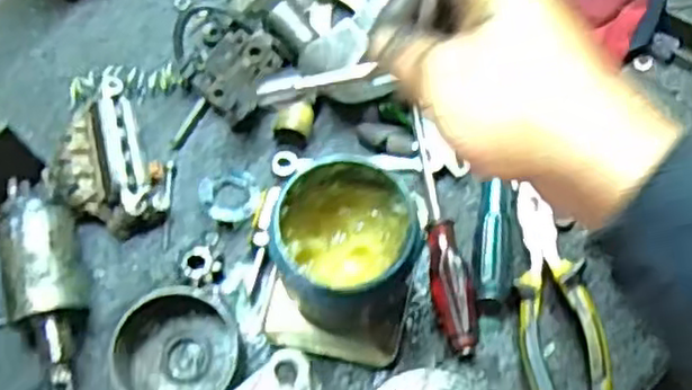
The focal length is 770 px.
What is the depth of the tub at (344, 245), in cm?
49.7
